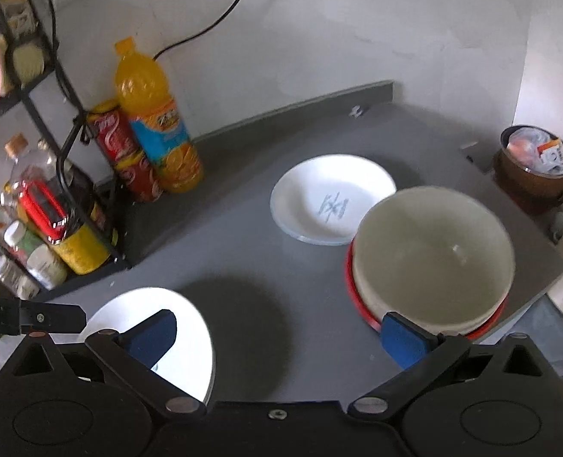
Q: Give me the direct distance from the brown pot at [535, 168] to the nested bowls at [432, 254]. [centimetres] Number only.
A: 56.8
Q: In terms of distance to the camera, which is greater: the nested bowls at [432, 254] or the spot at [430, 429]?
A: nested bowls at [432, 254]
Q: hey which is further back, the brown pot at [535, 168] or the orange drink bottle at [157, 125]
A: brown pot
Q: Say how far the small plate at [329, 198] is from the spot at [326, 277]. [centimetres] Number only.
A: 12.9
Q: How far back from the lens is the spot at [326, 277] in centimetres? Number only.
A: 37.6
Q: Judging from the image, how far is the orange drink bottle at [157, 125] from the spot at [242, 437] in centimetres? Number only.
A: 46.7
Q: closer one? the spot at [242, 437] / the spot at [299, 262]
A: spot at [242, 437]
